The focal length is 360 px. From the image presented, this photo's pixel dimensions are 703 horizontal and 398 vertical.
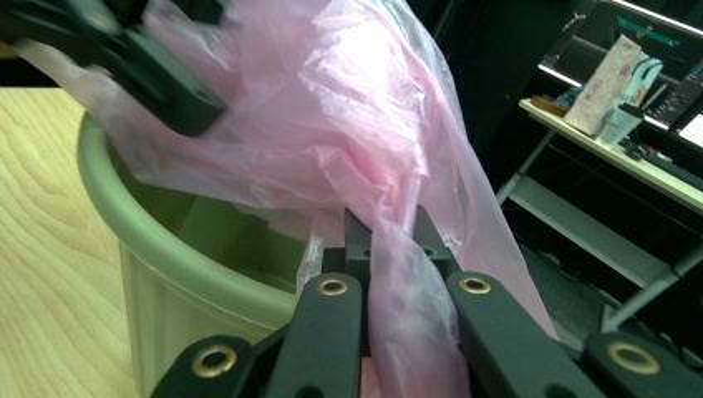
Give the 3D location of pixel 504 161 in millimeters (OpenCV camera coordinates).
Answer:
(784, -189, 1832)

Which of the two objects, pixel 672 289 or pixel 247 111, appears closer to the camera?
pixel 247 111

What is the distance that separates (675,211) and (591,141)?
28.43 inches

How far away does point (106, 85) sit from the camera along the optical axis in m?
0.135

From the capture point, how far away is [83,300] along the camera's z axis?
0.283 metres

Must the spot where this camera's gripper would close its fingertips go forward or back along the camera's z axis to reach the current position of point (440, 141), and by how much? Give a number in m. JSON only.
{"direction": "forward", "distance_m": 0.022}

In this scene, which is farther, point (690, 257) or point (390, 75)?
point (690, 257)

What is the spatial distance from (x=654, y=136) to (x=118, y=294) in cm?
188.6

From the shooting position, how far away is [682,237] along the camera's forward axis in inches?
61.61

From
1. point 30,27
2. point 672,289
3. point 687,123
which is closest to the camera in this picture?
point 30,27

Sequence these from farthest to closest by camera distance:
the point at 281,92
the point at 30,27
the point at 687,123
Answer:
1. the point at 687,123
2. the point at 281,92
3. the point at 30,27

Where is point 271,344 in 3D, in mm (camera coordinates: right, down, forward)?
(-14, 25, 62)

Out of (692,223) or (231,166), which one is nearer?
(231,166)

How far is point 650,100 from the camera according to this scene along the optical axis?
129.2 centimetres

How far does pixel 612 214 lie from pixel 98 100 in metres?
2.079

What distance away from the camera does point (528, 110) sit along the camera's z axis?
1.336m

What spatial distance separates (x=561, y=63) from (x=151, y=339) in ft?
5.981

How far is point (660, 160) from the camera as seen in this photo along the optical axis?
54.06 inches

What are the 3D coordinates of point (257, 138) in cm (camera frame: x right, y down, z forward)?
(-3.4, -2.2, 13.1)

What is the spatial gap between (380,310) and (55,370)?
0.283 m

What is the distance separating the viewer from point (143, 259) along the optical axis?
9.4 cm

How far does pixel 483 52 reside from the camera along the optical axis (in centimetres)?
162.9

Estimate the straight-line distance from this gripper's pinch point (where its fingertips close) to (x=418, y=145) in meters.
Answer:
0.026

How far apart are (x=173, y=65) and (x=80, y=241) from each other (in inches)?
11.69

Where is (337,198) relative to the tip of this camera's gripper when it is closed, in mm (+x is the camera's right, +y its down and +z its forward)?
(-13, -7, 3)

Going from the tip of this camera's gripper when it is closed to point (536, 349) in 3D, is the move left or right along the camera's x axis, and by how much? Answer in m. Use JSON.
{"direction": "right", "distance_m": 0.018}

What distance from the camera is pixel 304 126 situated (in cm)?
12.1
